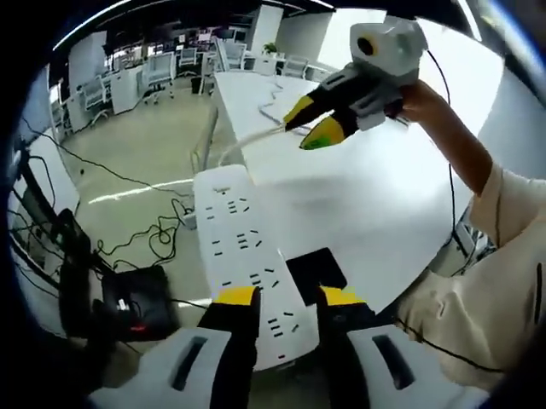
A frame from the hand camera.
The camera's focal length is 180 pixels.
How much farther from the camera is the spot at (265, 79) than the spot at (227, 200)?
1: 93.0 cm 2: 153.9 cm 3: 56.2 cm
=> 3
How much farther from the camera is the spot at (188, 97) than the spot at (357, 58)?
1: 461.4 cm 2: 227.2 cm 3: 111.9 cm
=> 2
How much farther from the camera is the spot at (188, 103) than the spot at (342, 221)?
1: 199.9 cm 2: 348.5 cm 3: 607.6 cm
=> 1
How much farther from the camera is the spot at (314, 237) than the power strip at (242, 256)?
1: 4.6 cm 2: 2.5 cm 3: 8.5 cm
=> 1
What's the distance between the spot at (342, 221) and the spot at (188, 103)?
1: 536.0 cm 2: 304.3 cm 3: 172.8 cm
=> 2
From the spot at (188, 97), how far is the power strip at (242, 256)?
1: 140.6 cm 2: 340.3 cm 3: 529.4 cm 4: 218.7 cm
=> 2
Give an estimate of the distance between the spot at (227, 200) and the spot at (265, 79).
1: 84.9 cm 2: 57.4 cm
=> 1
Say how far the spot at (357, 58) is from the spot at (314, 237).
1: 22.6 cm 2: 40.1 cm
=> 1
